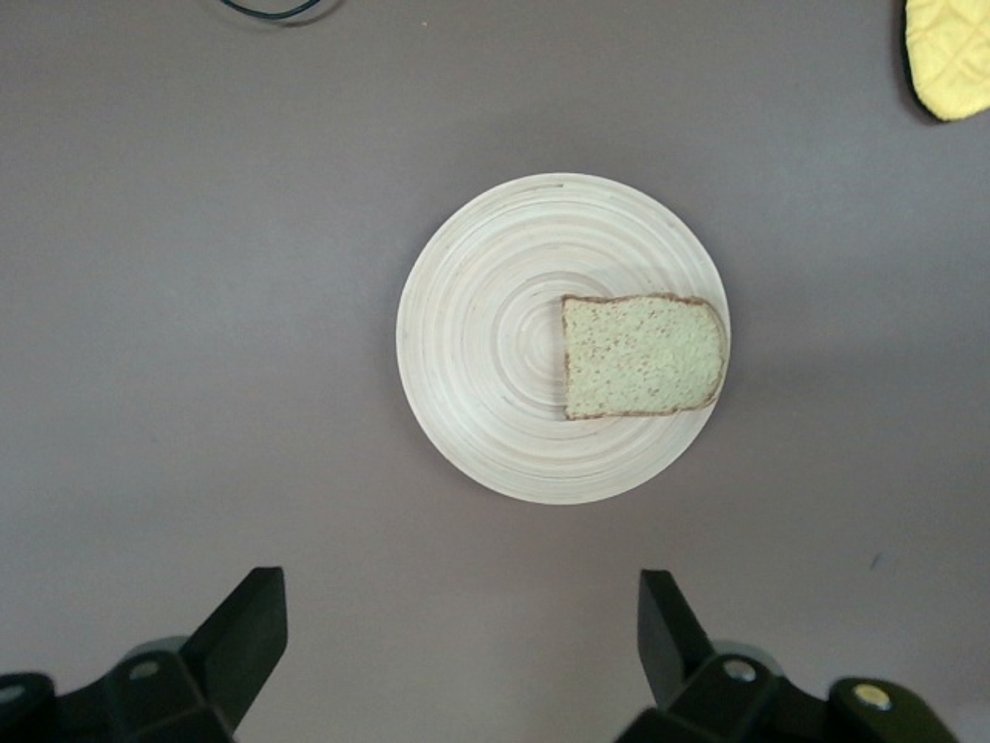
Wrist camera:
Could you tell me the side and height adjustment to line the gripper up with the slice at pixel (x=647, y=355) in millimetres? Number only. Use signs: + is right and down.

[143, -50]

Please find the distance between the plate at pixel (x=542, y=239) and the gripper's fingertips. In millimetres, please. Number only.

433

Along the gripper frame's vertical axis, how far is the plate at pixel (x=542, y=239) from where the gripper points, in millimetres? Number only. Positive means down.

-155

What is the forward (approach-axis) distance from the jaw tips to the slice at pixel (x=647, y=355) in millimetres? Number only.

384

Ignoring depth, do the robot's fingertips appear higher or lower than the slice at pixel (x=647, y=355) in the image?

lower

